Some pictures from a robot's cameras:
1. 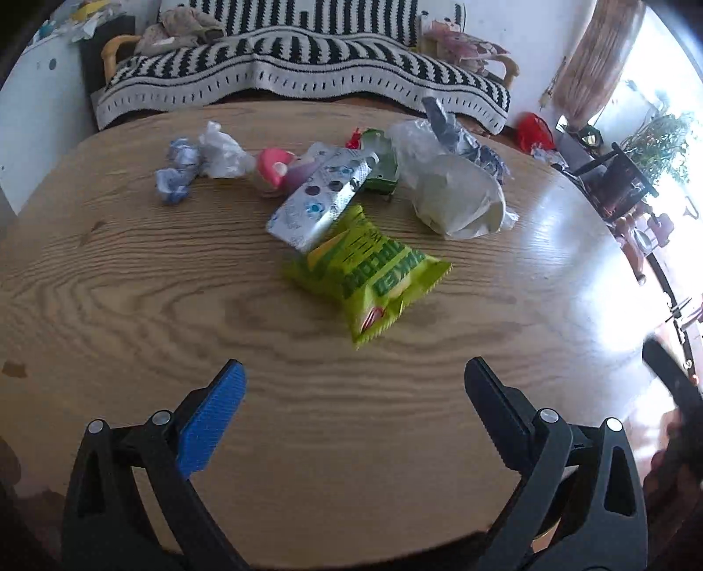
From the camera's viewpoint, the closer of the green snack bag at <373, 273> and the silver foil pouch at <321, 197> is the green snack bag.
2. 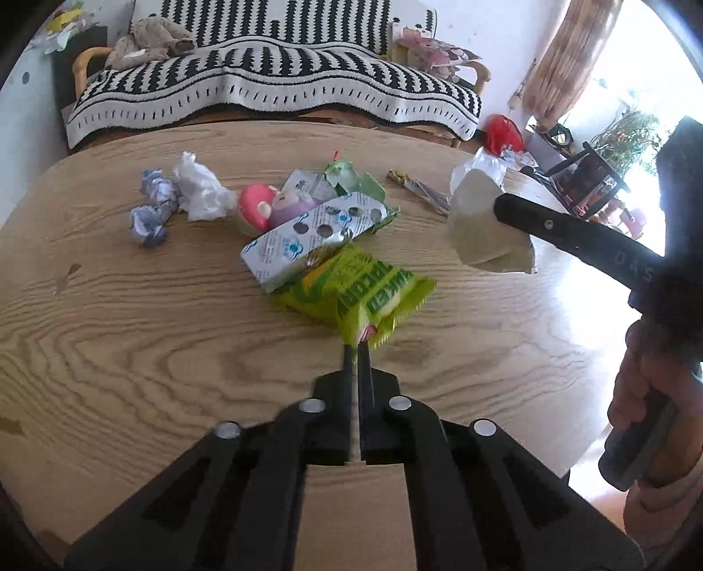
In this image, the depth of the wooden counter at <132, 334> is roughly 15.0 centimeters.
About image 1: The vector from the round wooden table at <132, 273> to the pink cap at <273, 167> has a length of 14.7 centimeters.
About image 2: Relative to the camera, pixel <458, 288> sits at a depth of 24.7 centimeters.
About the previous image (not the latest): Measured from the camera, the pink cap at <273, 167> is 19.6 centimeters away.
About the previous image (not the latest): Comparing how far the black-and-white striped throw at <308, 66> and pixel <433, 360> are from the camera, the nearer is pixel <433, 360>.
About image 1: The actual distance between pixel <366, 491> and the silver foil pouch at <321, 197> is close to 19.4 centimeters.
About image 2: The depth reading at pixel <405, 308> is 16.0 centimeters.
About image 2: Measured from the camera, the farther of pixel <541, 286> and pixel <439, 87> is pixel <439, 87>.
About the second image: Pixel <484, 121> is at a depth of 184.0 centimeters.
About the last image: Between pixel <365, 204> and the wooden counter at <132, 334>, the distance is 20.8 centimeters.
